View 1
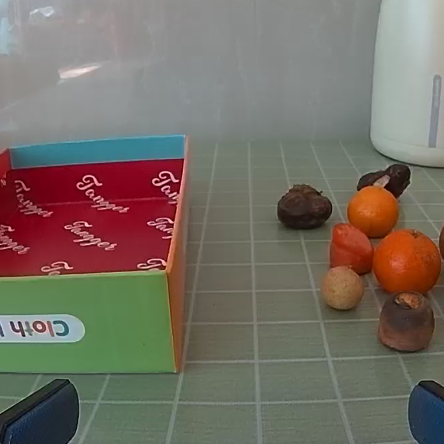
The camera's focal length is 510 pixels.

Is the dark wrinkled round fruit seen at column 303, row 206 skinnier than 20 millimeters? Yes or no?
no
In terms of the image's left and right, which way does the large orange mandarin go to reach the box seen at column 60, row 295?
left
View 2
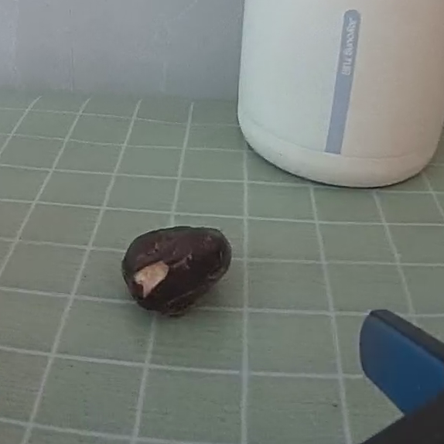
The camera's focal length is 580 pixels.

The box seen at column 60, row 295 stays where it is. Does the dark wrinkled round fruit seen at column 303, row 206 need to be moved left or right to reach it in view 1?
left
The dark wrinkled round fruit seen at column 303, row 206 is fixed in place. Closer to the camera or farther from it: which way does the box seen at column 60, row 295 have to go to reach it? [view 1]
farther
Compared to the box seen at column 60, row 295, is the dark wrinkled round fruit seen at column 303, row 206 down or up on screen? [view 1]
up
